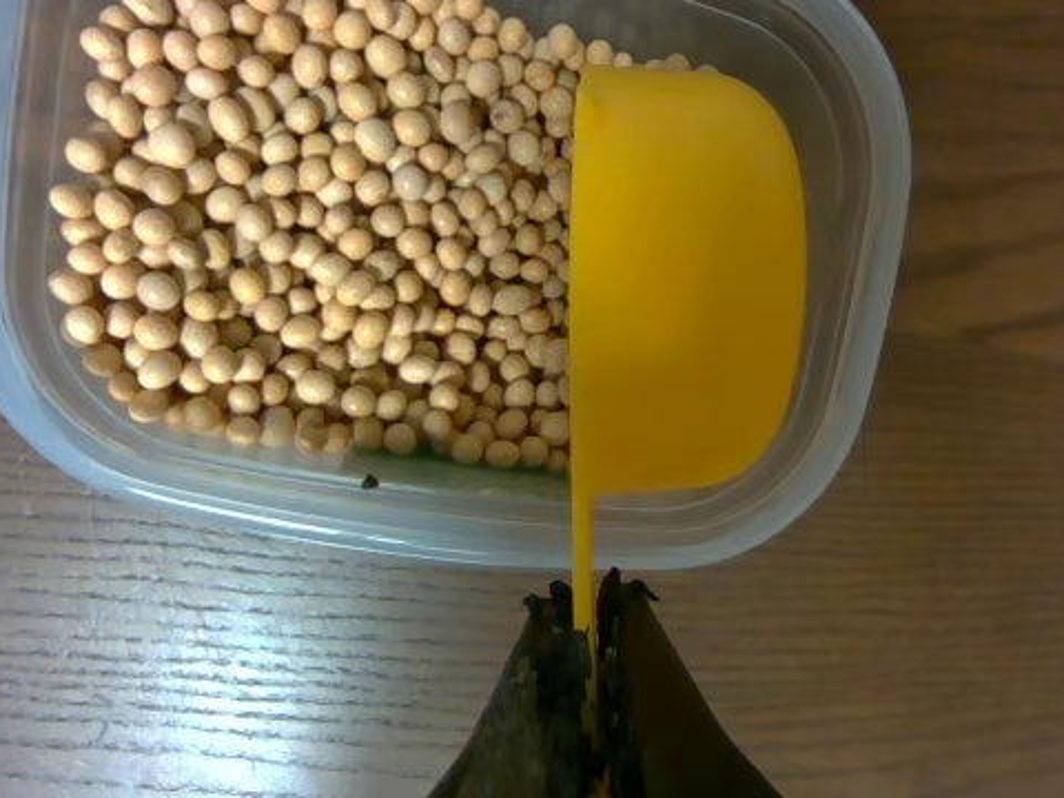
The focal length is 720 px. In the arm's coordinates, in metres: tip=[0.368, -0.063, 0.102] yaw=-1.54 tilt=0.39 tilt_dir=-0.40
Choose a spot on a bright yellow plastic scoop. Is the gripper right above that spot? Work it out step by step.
Bright yellow plastic scoop: at (688, 187)
Where the gripper would land: (533, 569)
Offset right in the image ≈ 0.017 m
Offset up in the image ≈ 0.063 m
Image right, in the arm's axes = (cos(yaw), sin(yaw)) = (cos(-1.54), sin(-1.54)) = (0.031, -1.000)
Image up, in the arm's axes = (-sin(yaw), cos(yaw)) = (1.000, 0.031)
Move = offset right × image right + offset up × image up = 0.017 × (0.031, -1.000) + 0.063 × (1.000, 0.031) = (0.064, -0.015) m
Target = tip + move = (0.368, -0.063) + (0.064, -0.015) = (0.432, -0.078) m
Distance to move = √(0.064² + (-0.015)²) = 0.066 m
Lined up (within 0.02 m)? 0.066 ≥ 0.02, so no
